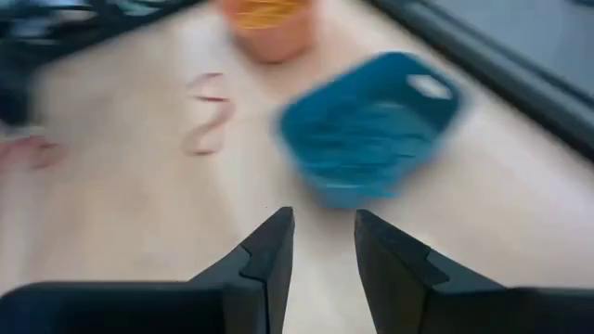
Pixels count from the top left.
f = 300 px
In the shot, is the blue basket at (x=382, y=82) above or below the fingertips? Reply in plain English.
In the shot, the blue basket at (x=382, y=82) is above the fingertips.
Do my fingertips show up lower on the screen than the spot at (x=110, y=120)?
Yes.
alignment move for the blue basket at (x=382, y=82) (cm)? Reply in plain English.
Jog 7.4 cm to the right and 3.1 cm up.
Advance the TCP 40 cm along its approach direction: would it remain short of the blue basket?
No.
